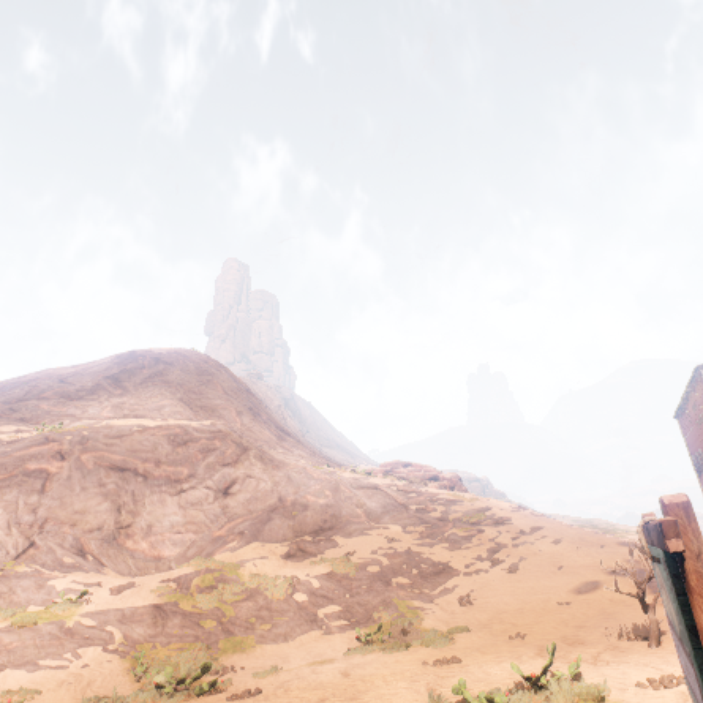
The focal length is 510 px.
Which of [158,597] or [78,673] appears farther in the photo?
[158,597]

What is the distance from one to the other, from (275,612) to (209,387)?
29.7 metres

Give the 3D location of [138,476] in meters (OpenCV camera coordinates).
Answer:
(-9.85, 5.79, 25.12)

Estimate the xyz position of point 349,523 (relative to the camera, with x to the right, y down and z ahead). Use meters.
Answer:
(0.05, 7.85, 23.88)

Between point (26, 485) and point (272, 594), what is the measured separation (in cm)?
1220

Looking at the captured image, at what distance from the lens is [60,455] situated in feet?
81.2

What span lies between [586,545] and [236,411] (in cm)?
2882

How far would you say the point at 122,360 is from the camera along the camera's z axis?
44.4 m

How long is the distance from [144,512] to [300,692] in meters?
15.7

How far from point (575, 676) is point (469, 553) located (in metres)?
12.5

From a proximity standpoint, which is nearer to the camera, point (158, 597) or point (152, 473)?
point (158, 597)

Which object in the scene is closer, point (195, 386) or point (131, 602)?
point (131, 602)

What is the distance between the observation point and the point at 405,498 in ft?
89.7

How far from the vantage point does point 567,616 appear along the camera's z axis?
14.2 m

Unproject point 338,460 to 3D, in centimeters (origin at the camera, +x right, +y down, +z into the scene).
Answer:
(-136, 1468, 7020)

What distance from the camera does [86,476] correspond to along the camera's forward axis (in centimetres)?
2404

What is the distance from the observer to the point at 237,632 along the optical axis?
1557 centimetres

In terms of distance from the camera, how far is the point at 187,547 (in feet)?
76.4

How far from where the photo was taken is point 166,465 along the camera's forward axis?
26.2 m

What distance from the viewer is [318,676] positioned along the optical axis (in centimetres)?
1163

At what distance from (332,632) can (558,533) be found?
38.1 feet

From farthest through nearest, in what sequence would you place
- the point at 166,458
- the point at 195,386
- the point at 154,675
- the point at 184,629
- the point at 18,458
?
the point at 195,386
the point at 166,458
the point at 18,458
the point at 184,629
the point at 154,675

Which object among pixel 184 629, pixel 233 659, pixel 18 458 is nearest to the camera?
pixel 233 659
